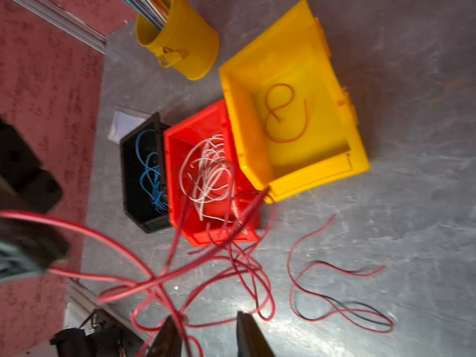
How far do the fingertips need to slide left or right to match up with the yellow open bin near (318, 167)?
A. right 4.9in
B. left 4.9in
A
